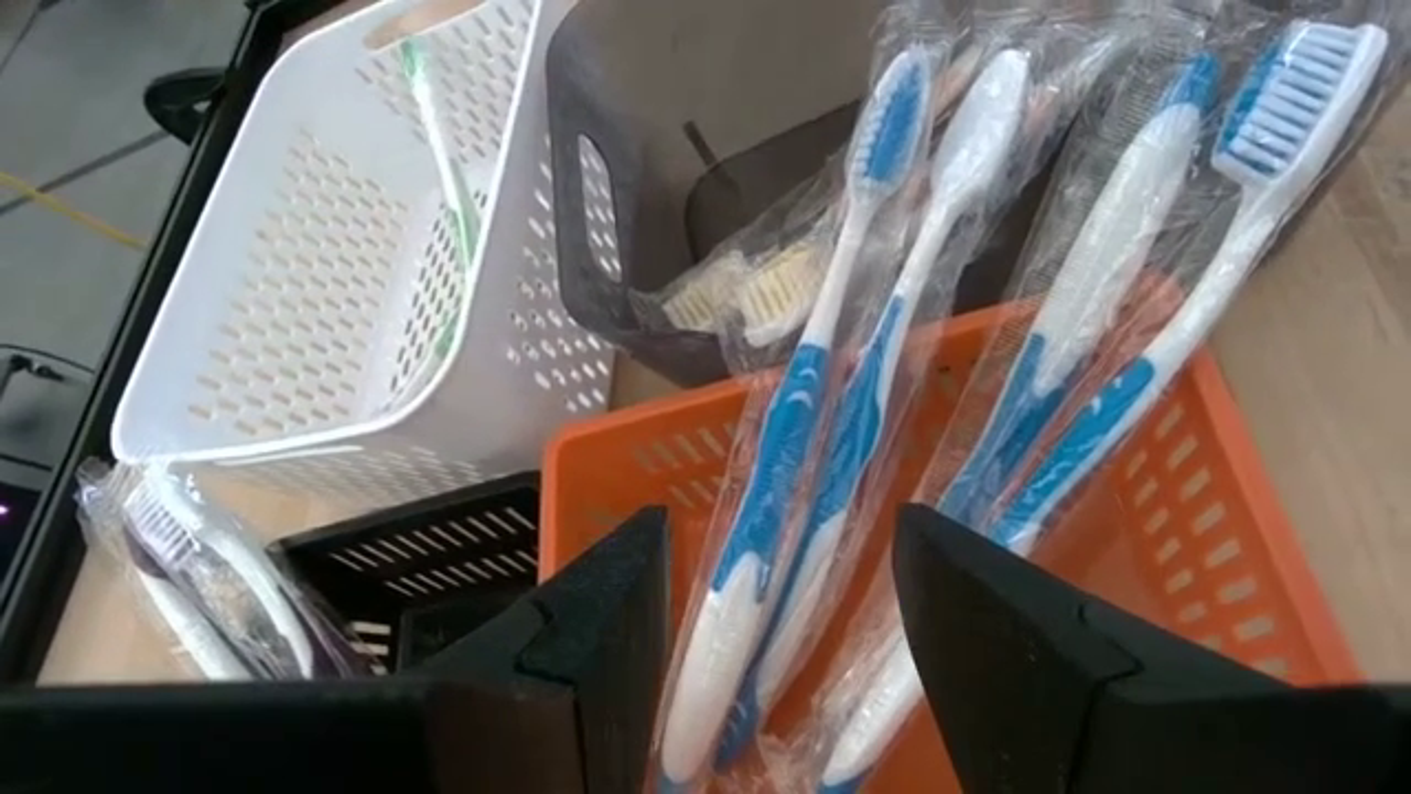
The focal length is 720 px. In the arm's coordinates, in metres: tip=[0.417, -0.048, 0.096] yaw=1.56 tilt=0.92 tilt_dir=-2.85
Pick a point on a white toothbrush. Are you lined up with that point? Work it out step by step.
White toothbrush: pixel (722, 636)
Spot straight below the gripper: (864, 620)
Gap right in the picture ≈ -0.031 m
Gap up in the picture ≈ -0.003 m
Picture right, in the arm's axes = (cos(yaw), sin(yaw)) = (cos(1.56), sin(1.56)) = (0.011, 1.000)
Picture up, in the arm's axes = (-sin(yaw), cos(yaw)) = (-1.000, 0.011)
Move = gap right × picture right + gap up × picture up = -0.031 × (0.011, 1.000) + (-0.003) × (-1.000, 0.011) = (0.003, -0.031) m
New position = tip + move = (0.417, -0.048) + (0.003, -0.031) = (0.420, -0.079) m
Length of the move = √(0.003² + (-0.031)²) = 0.031 m
Lined up (within 0.02 m)? 0.031 ≥ 0.02, so no
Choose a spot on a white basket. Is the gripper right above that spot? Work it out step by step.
White basket: pixel (320, 285)
Spot straight below the gripper: (864, 620)
Gap right in the picture ≈ -0.214 m
Gap up in the picture ≈ 0.155 m
Picture right, in the arm's axes = (cos(yaw), sin(yaw)) = (cos(1.56), sin(1.56)) = (0.011, 1.000)
Picture up, in the arm's axes = (-sin(yaw), cos(yaw)) = (-1.000, 0.011)
Move = gap right × picture right + gap up × picture up = -0.214 × (0.011, 1.000) + 0.155 × (-1.000, 0.011) = (-0.157, -0.212) m
New position = tip + move = (0.417, -0.048) + (-0.157, -0.212) = (0.260, -0.260) m
Length of the move = √((-0.157)² + (-0.212)²) = 0.264 m
Lined up (within 0.02 m)? 0.264 ≥ 0.02, so no
